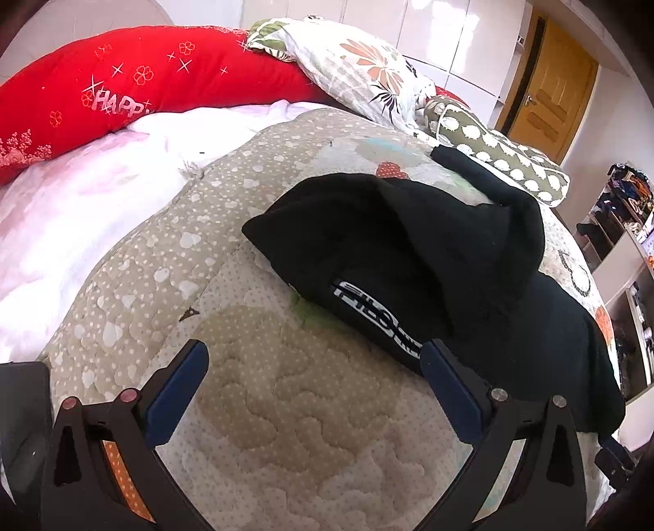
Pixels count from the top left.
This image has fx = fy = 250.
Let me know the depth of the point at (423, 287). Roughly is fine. 162 millimetres
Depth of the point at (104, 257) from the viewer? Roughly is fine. 157 millimetres
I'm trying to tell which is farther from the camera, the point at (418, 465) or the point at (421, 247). the point at (421, 247)
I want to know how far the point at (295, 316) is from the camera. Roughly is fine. 159 millimetres
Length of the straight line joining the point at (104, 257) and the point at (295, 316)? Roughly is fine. 168 millimetres
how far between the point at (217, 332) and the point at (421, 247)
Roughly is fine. 142 millimetres
